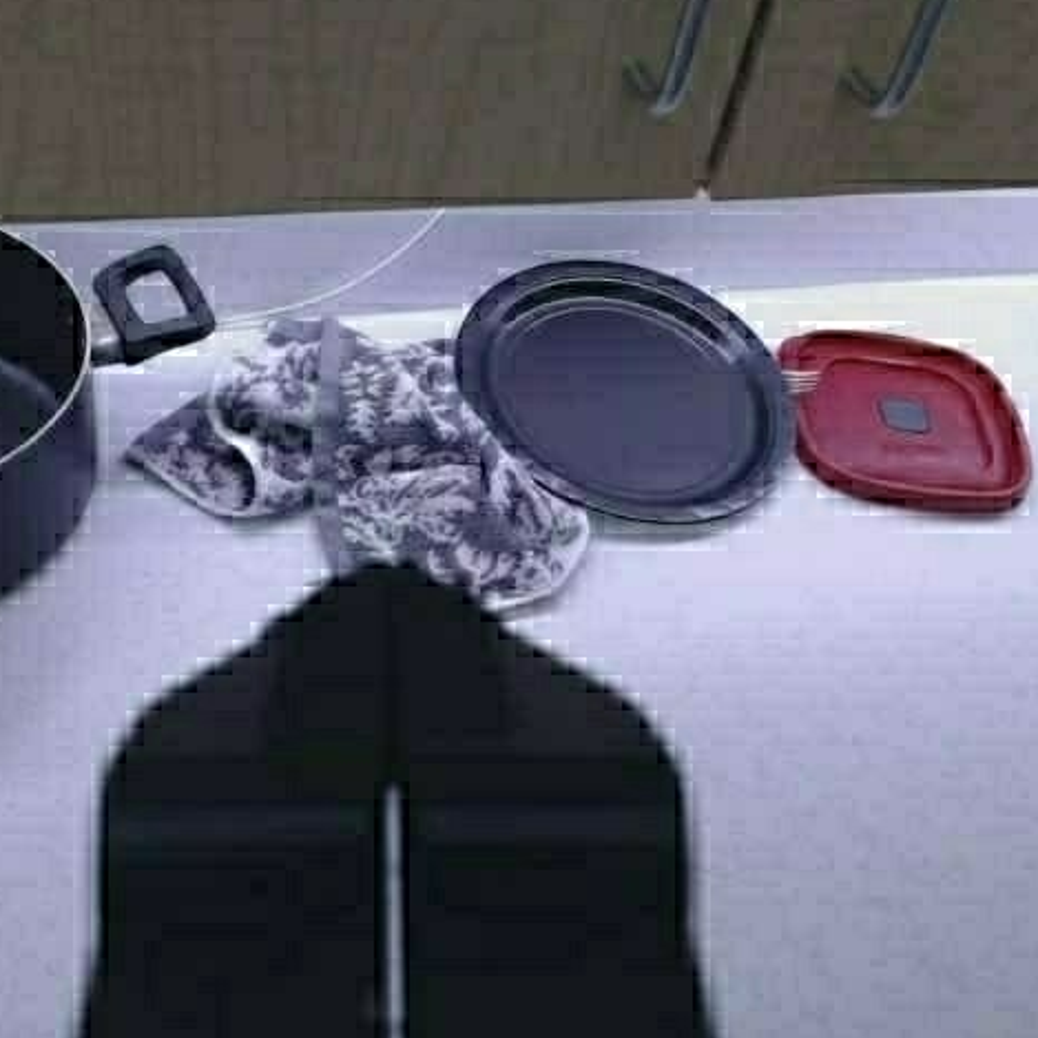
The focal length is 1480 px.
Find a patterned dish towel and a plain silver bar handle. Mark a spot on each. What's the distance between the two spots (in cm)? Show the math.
Patterned dish towel: at (337, 426), depth ≈ 81.2 cm
Plain silver bar handle: at (888, 100), depth ≈ 49.9 cm
Difference in the image plane ≈ 21.8 cm
Depth difference = 81.2 − 49.9 = 31.3 cm
Distance = √(difference in the image plane² + depth difference²) = √(21.8² + 31.3²) = 38.1 cm
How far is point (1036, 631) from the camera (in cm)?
83.2
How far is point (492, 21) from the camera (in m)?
0.447
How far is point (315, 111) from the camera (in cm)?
45.6
